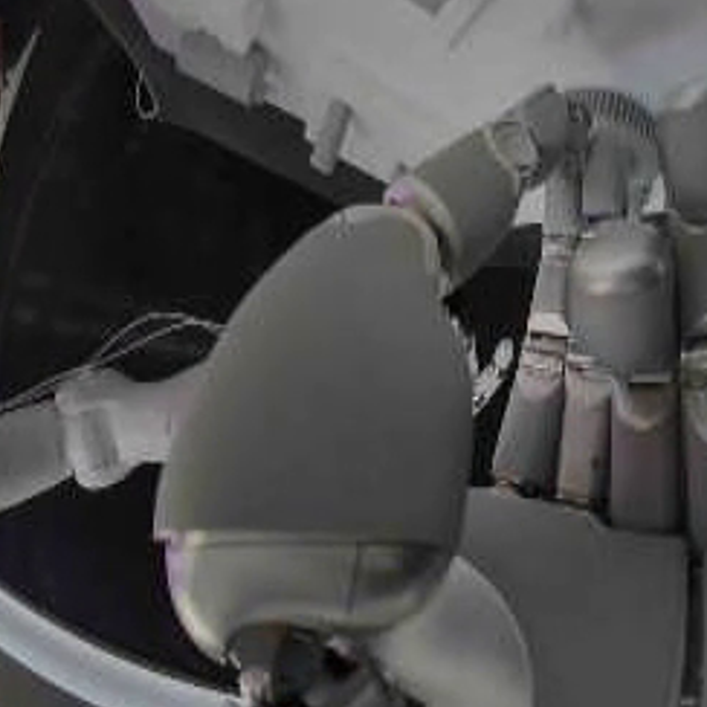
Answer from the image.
camera depth of pixel [682, 42] (inches): 3.0
camera depth of pixel [224, 201] (inches): 33.2
camera depth of pixel [311, 4] (inches): 6.4
camera depth of pixel [580, 94] (inches): 4.9
camera depth of pixel [178, 169] (inches): 32.0
camera depth of pixel [357, 99] (inches): 8.6
pixel [389, 97] z distance from camera (inches): 8.1
